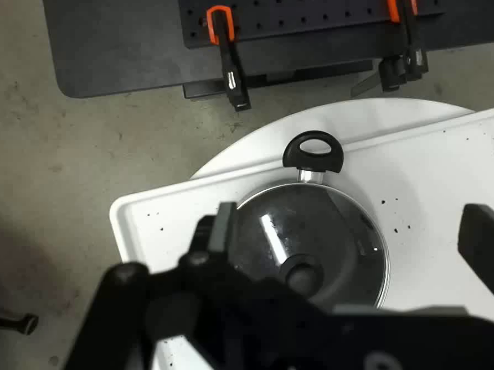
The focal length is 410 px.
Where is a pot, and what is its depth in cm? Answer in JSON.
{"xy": [307, 241], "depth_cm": 60.8}
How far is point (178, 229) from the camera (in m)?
0.691
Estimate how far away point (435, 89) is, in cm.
143.0
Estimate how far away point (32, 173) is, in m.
1.642
